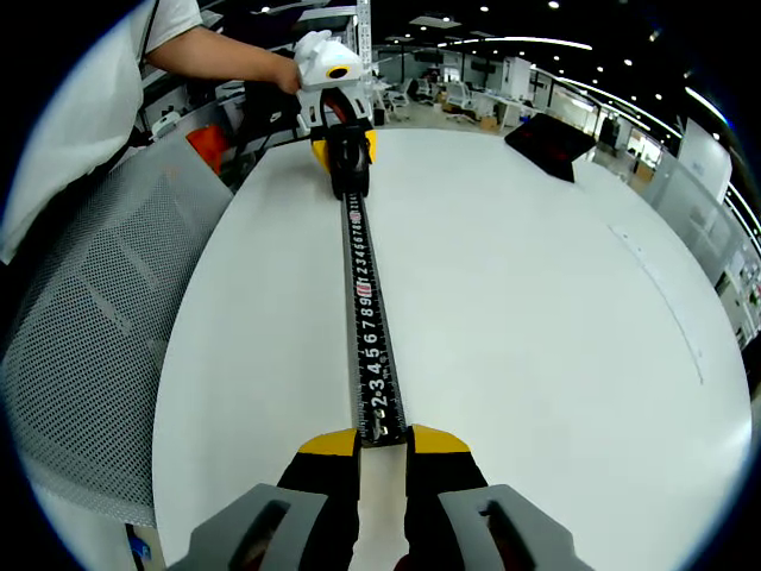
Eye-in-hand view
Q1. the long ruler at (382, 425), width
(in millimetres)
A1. 23 mm wide.

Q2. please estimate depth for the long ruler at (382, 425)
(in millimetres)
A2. That's 109 mm.

